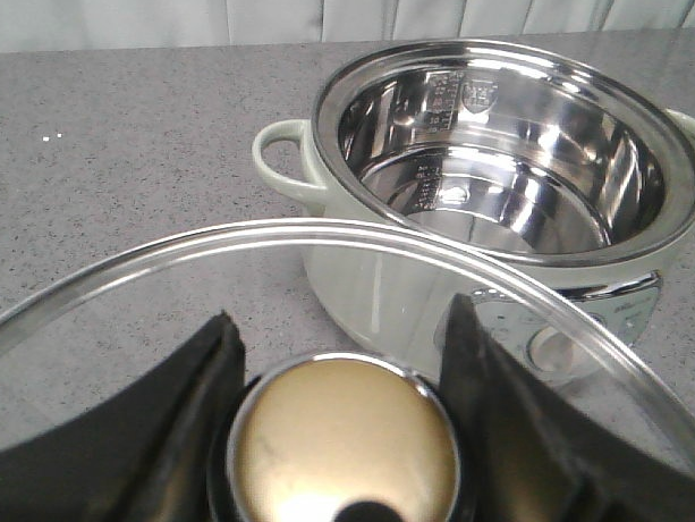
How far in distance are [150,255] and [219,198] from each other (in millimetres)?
318

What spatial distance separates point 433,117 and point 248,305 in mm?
206

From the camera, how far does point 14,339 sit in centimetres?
15.2

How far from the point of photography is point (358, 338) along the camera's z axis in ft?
1.101

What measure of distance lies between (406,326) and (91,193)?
0.322 metres

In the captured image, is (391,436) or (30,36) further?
(30,36)

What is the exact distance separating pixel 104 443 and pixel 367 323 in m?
0.251

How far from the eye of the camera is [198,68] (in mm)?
637

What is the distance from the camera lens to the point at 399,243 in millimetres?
195

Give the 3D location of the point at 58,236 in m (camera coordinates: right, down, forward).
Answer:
(-0.224, -0.019, 0.437)

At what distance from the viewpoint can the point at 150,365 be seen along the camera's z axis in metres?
0.361

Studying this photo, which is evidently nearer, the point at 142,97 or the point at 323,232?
the point at 323,232

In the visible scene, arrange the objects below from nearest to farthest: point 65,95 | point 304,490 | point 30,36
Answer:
point 304,490, point 65,95, point 30,36

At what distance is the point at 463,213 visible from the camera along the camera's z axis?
462mm

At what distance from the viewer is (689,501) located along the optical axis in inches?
2.57

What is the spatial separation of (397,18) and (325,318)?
476mm

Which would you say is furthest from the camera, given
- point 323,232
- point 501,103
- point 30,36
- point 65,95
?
point 30,36

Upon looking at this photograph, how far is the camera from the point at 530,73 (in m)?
0.414

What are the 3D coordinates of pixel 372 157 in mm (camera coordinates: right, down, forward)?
(19, -80, 425)

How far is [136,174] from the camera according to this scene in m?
0.498

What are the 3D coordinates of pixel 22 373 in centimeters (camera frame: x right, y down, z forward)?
(-20.0, 6.9, 35.2)

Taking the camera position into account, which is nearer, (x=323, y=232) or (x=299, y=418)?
(x=299, y=418)

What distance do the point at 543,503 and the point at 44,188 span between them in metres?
0.497
